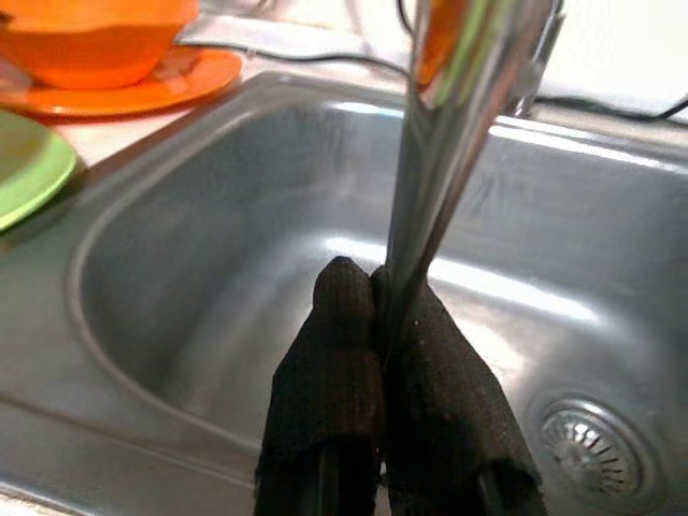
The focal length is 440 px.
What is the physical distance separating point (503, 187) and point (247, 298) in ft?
0.896

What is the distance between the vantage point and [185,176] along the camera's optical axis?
302mm

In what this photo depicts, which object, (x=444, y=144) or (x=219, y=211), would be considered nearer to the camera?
(x=444, y=144)

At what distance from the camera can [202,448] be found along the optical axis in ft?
0.439

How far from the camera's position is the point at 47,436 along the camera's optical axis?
128mm

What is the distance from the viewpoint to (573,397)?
411 millimetres

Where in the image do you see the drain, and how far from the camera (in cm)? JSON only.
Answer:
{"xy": [585, 450], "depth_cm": 37.8}

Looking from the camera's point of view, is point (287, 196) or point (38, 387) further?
point (287, 196)

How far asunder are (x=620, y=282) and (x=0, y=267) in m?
0.497

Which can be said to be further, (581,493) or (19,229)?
(581,493)

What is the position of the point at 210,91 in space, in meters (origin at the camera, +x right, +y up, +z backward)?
(-0.111, 0.136, -0.362)

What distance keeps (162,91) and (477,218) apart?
12.68 inches

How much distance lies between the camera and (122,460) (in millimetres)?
125

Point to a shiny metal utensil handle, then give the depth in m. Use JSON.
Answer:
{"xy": [442, 140], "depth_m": 0.077}

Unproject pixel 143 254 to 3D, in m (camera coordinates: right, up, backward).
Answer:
(-0.120, 0.000, -0.260)

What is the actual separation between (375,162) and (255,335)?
0.208 meters

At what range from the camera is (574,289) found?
0.462m

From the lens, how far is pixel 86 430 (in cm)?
13.1

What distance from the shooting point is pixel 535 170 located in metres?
0.412
